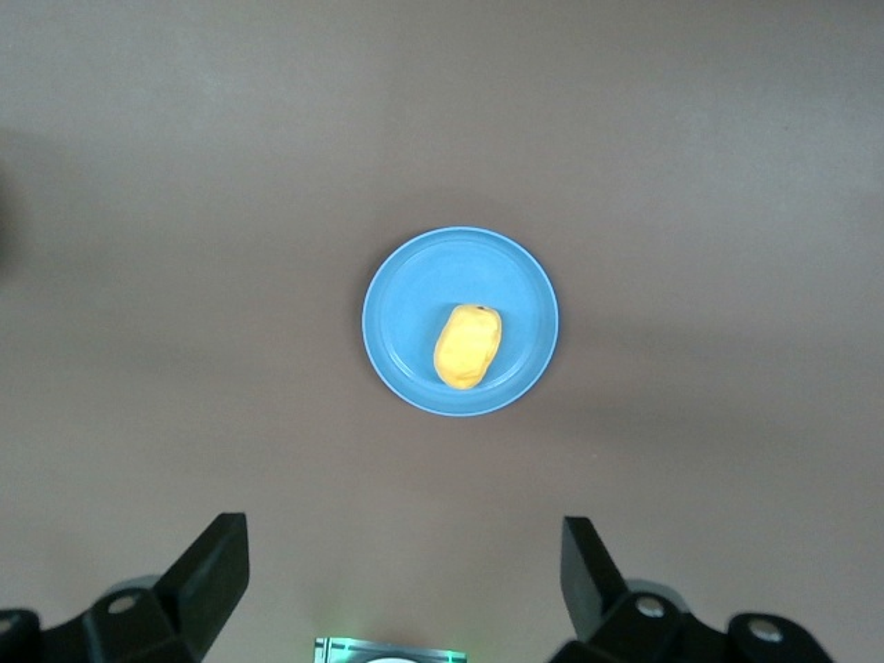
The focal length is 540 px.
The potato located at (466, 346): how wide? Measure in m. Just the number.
0.06
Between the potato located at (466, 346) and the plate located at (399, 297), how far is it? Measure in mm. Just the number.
88
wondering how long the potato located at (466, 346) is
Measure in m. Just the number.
0.09
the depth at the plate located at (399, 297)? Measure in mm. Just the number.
548
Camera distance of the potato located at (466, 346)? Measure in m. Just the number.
0.52
